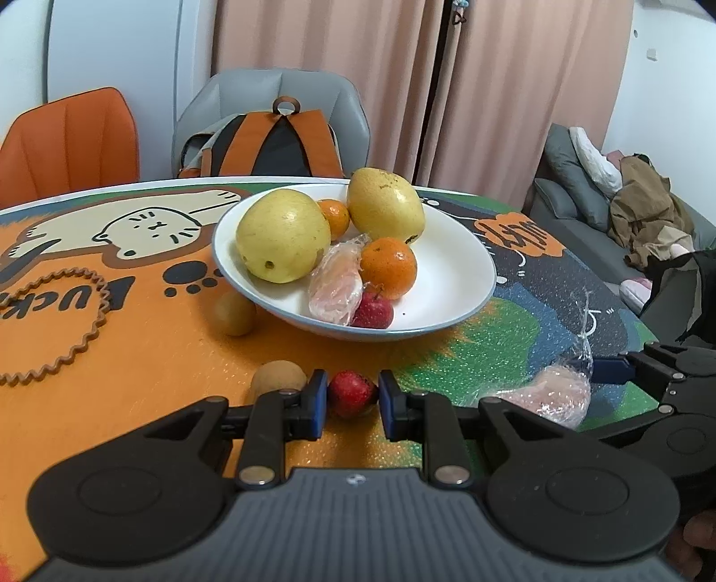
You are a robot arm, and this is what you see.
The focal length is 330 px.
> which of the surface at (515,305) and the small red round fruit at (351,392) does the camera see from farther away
surface at (515,305)
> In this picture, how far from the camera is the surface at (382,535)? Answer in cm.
4.4
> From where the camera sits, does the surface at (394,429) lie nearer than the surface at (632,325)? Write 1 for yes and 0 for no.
1
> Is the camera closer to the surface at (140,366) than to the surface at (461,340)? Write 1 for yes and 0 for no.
1
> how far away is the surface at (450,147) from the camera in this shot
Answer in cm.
149.5
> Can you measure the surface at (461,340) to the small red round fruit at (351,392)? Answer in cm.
11.2
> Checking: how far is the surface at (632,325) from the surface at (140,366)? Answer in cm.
45.2
